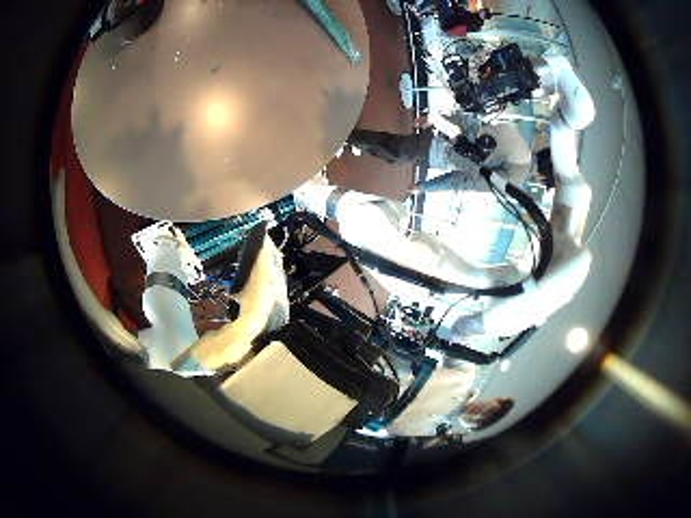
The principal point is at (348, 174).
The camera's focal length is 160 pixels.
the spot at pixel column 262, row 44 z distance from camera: 10.4 in
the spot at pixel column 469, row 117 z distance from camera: 9.0 in
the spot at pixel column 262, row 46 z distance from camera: 10.5 in
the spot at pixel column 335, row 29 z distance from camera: 15.0 in
